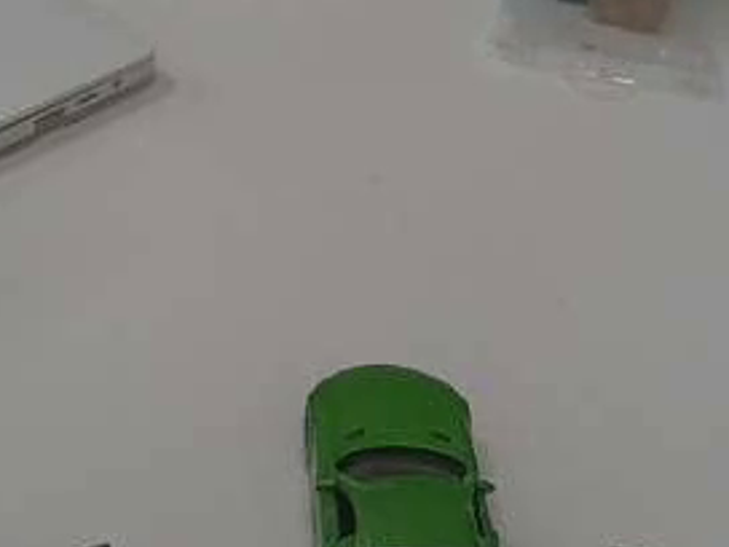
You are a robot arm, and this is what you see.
In this image, the depth of the car located at (x=406, y=516) is roughly 8 inches.
The distance from the camera to the surface at (x=180, y=140) is 13 inches.
The surface at (x=105, y=76) has a depth from the camera of 13 inches.
Between the surface at (x=140, y=296) and the surface at (x=100, y=116), the one lying at greater depth is the surface at (x=100, y=116).
The camera sees the surface at (x=97, y=6) at a depth of 15 inches.
Going straight from the car located at (x=406, y=516) to the surface at (x=357, y=323) covers 3 inches.
Weighing the surface at (x=357, y=323) against the surface at (x=360, y=63) for camera distance, the nearer is the surface at (x=357, y=323).
